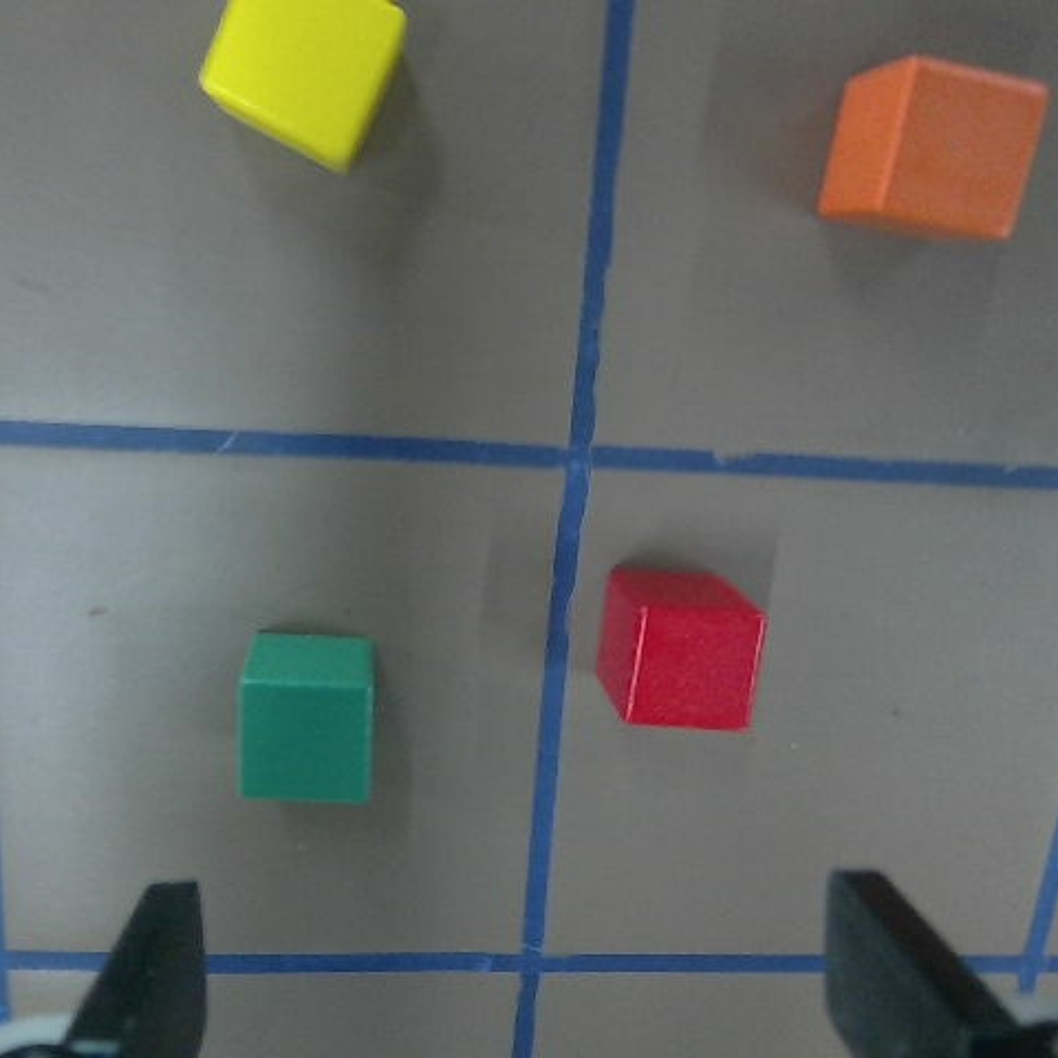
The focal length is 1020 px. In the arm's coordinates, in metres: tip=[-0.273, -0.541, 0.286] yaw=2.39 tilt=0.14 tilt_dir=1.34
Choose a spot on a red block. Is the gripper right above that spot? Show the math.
Red block: at (679, 644)
Spot straight below the gripper: (411, 509)
Gap right in the image ≈ 0.106 m
Gap up in the image ≈ -0.050 m
Image right, in the arm's axes = (cos(yaw), sin(yaw)) = (cos(2.39), sin(2.39)) = (-0.731, 0.683)
Image up, in the arm's axes = (-sin(yaw), cos(yaw)) = (-0.683, -0.731)
Move = gap right × image right + gap up × image up = 0.106 × (-0.731, 0.683) + (-0.050) × (-0.683, -0.731) = (-0.043, 0.109) m
Goal = tip + move = (-0.273, -0.541) + (-0.043, 0.109) = (-0.316, -0.432) m
Distance to move = √((-0.043)² + 0.109²) = 0.117 m
Lined up (within 0.02 m)? 0.117 ≥ 0.02, so no
